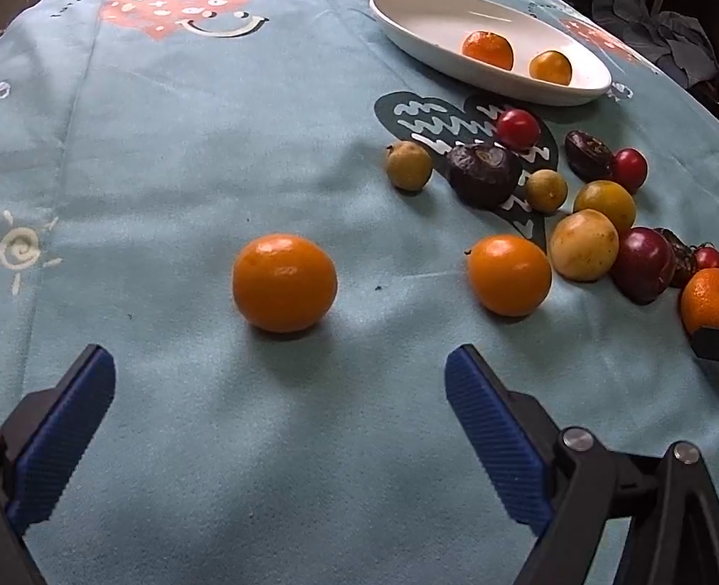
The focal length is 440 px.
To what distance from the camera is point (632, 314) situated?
0.206 meters

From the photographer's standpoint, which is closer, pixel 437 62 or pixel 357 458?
pixel 357 458

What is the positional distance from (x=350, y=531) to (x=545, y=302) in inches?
5.38

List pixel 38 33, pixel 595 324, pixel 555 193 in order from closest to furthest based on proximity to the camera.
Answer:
pixel 595 324 → pixel 555 193 → pixel 38 33

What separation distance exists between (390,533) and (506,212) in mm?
183

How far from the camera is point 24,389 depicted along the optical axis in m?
0.124

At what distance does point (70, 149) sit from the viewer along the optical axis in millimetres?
197

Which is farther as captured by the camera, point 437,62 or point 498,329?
point 437,62

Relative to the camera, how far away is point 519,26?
43.3 cm

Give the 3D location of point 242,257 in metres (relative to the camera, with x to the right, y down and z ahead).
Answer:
(-0.042, -0.012, 0.154)

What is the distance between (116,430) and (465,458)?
0.406ft

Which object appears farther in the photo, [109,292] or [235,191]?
[235,191]

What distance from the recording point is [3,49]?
0.247 metres

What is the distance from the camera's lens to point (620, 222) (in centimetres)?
21.8

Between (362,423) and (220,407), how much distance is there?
0.050 meters

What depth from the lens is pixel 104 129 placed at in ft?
0.692

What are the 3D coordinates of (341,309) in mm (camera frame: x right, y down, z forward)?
(-7, 7, 180)

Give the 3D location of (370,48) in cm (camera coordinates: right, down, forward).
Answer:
(1.6, -20.9, 33.9)

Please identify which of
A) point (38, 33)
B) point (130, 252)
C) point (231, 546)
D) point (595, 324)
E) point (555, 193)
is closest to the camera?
point (231, 546)

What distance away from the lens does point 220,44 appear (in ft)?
0.957

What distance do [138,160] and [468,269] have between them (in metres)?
0.178

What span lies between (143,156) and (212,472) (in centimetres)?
16.9

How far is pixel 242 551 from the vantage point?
0.383 ft
